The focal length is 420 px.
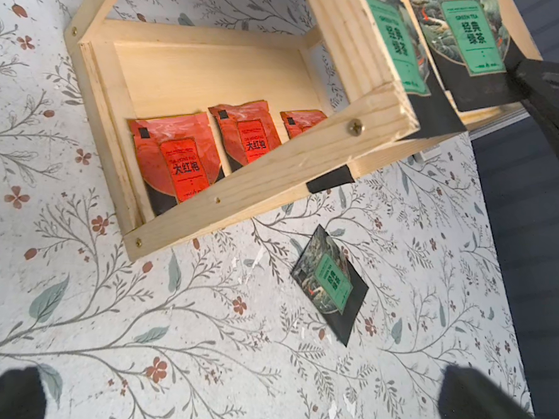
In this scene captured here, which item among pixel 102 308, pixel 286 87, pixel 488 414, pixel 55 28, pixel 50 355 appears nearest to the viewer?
pixel 488 414

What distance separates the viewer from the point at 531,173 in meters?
0.85

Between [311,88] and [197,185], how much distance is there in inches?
9.05

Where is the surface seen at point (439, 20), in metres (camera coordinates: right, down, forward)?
(0.100, -0.114, 0.268)

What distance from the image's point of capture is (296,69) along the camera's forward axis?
1.617 ft

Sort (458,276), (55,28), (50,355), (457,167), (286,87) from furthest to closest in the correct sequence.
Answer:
1. (457,167)
2. (458,276)
3. (286,87)
4. (55,28)
5. (50,355)

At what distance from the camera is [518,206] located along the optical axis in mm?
851

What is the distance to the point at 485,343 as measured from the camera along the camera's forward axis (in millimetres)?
660

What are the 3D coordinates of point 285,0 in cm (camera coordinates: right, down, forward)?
(0.6, -27.4, 56.2)

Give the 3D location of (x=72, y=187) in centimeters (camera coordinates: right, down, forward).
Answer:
(-15.1, -1.5, 29.2)

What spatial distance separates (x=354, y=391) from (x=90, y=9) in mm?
396

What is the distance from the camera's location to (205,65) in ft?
1.28

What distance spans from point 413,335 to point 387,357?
0.06m

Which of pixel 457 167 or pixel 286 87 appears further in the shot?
pixel 457 167

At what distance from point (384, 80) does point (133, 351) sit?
0.24 meters

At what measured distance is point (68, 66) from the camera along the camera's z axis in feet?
1.02

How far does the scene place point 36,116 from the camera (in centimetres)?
28.4

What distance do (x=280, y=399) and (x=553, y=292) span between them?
0.60m

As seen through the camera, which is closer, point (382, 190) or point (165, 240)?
point (165, 240)

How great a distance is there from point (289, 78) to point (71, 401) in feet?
1.18

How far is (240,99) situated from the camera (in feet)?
1.34

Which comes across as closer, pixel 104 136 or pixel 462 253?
pixel 104 136

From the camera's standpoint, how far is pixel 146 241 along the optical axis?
29.0cm
